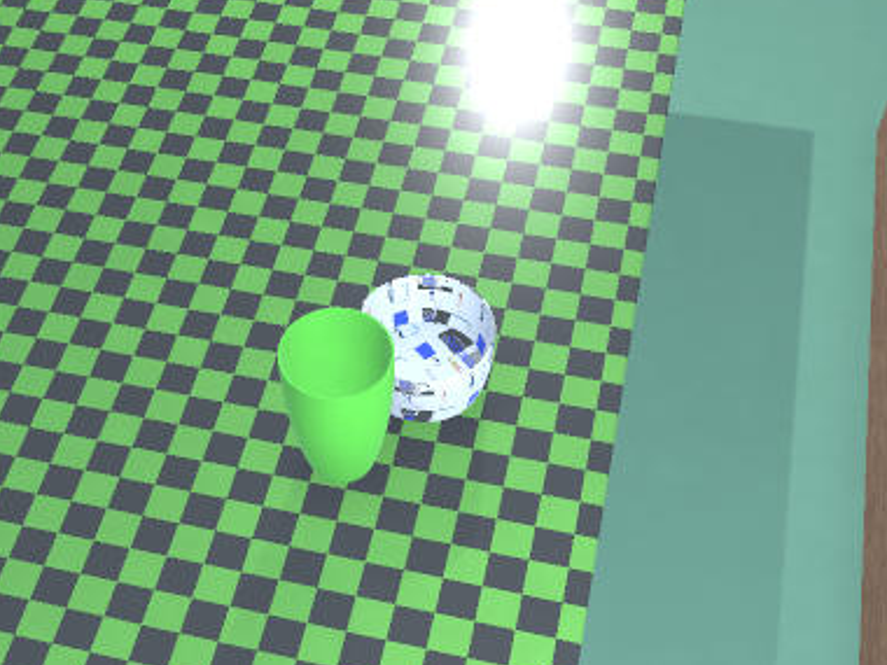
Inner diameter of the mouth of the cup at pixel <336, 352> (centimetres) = 8.2
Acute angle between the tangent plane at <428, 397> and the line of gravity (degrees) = 3
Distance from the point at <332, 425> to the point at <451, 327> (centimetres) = 21.6
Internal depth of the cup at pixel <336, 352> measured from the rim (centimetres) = 13.0
